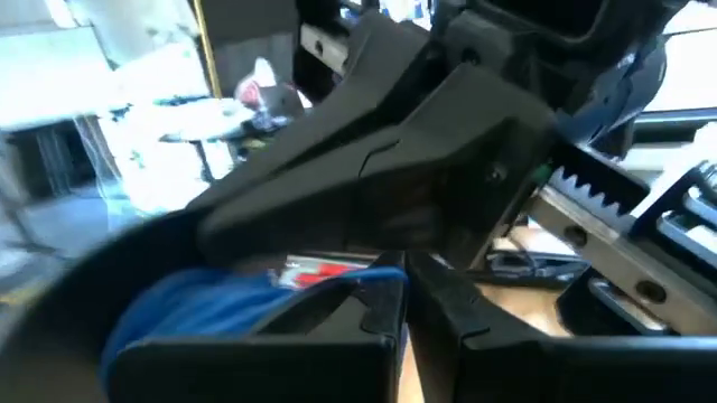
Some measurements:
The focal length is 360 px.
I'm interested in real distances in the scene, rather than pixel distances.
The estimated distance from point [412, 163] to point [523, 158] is 30 mm.
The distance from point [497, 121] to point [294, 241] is 61 mm.
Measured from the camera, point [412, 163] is 92 mm away.
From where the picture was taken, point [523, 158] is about 94 mm away.
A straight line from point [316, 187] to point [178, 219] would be 32 mm long.
